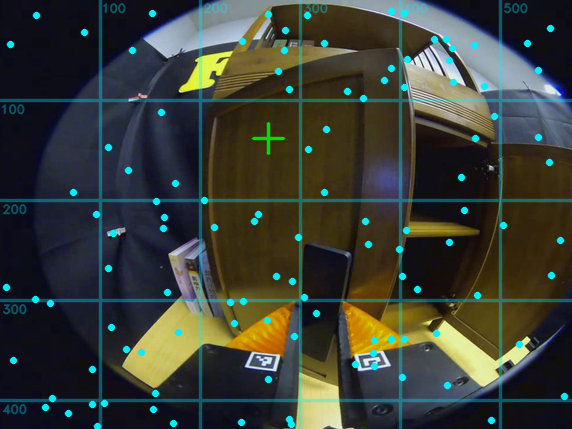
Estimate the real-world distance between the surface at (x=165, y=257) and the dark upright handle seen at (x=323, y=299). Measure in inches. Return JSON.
{"answer_in": 37.6}
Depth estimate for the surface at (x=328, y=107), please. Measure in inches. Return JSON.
{"answer_in": 6.0}
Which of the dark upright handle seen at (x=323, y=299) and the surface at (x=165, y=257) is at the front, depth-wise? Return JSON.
{"answer": "dark upright handle seen at (x=323, y=299)"}
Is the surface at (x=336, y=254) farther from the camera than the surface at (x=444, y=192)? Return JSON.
{"answer": false}
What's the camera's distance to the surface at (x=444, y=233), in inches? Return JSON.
{"answer_in": 10.7}
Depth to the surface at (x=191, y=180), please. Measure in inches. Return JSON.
{"answer_in": 28.8}
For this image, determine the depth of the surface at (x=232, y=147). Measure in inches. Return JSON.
{"answer_in": 9.8}
